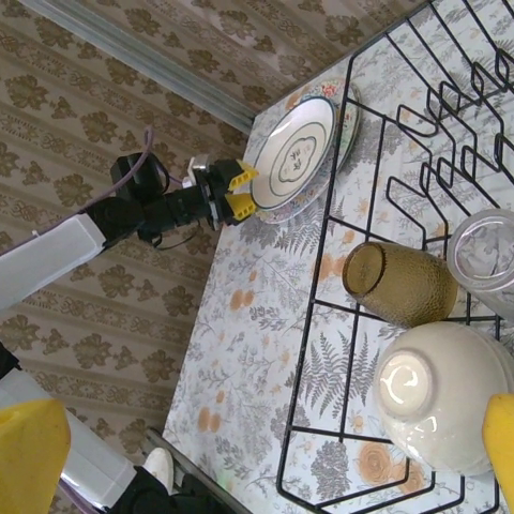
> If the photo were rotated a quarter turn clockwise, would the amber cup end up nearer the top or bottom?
Bottom.
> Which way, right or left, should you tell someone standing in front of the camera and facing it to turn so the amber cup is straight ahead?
Left.
